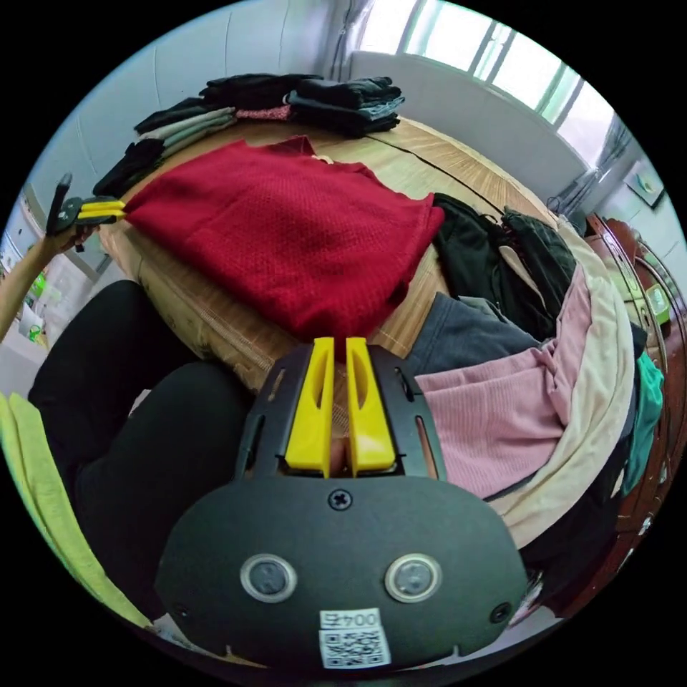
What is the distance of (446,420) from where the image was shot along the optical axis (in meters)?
0.20

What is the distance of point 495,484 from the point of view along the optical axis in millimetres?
156

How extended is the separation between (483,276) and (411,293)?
0.16 m

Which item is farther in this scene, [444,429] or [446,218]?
[446,218]

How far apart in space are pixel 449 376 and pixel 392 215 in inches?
10.77

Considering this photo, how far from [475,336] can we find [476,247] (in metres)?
0.23

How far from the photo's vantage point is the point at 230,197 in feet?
0.78

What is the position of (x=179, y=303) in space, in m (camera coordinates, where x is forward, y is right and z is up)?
(0.230, -0.245, 0.068)

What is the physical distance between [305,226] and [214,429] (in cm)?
27.8

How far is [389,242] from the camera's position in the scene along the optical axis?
254mm

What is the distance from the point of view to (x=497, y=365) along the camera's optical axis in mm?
207

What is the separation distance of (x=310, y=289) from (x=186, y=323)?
0.20 meters

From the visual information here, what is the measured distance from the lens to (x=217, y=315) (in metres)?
0.23

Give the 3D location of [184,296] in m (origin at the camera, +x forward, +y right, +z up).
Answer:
(0.227, -0.233, 0.076)

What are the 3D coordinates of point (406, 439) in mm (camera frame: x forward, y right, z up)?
(65, 22, -32)

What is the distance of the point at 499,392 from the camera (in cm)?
19.0

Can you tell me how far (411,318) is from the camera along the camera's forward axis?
265mm

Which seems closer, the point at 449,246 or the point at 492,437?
the point at 492,437

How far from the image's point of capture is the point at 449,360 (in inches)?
8.99

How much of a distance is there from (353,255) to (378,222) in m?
0.11
